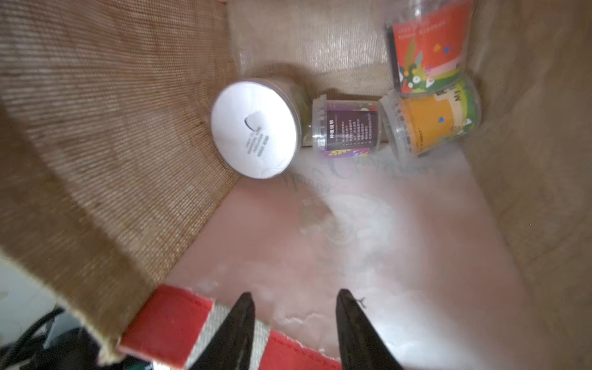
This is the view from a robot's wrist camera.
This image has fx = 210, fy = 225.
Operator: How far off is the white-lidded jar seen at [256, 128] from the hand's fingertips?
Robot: 132 millimeters.
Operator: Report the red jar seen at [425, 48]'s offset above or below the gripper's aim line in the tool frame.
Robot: Up: 103 millimeters.
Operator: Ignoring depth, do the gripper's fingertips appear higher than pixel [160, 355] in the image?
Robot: Yes.
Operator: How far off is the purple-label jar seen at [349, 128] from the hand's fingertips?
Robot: 149 millimeters.
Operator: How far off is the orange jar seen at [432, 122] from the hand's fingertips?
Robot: 176 millimeters.
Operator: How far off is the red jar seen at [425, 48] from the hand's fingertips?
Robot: 184 millimeters.
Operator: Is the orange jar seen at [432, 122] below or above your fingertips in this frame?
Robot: Above.
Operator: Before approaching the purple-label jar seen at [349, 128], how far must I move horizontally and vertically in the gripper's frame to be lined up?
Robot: Right: 50 millimeters and up: 44 millimeters.
